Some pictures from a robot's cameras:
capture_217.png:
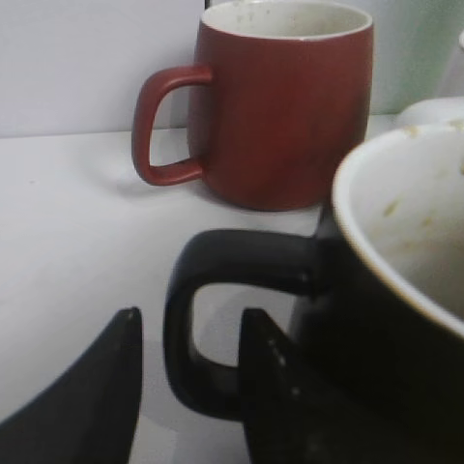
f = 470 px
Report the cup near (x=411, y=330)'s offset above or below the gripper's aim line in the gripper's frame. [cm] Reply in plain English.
Estimate: 3.5 centimeters up.
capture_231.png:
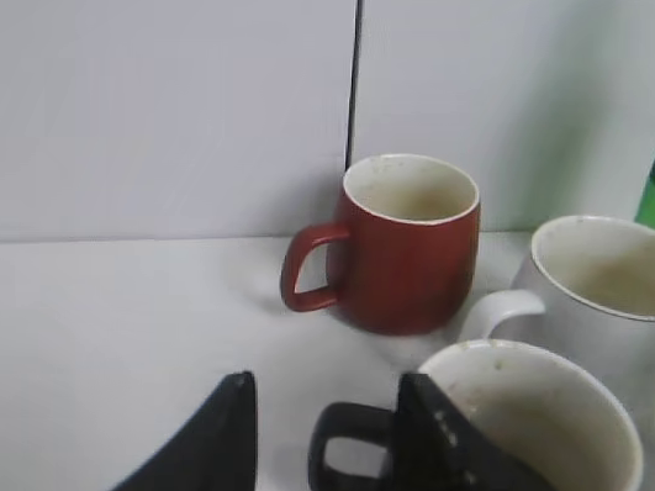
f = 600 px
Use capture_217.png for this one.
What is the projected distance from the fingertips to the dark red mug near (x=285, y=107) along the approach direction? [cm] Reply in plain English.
I'd say 10.5 centimeters.
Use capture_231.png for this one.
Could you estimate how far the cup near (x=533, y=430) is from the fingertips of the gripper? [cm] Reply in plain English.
Looks like 16.4 centimeters.
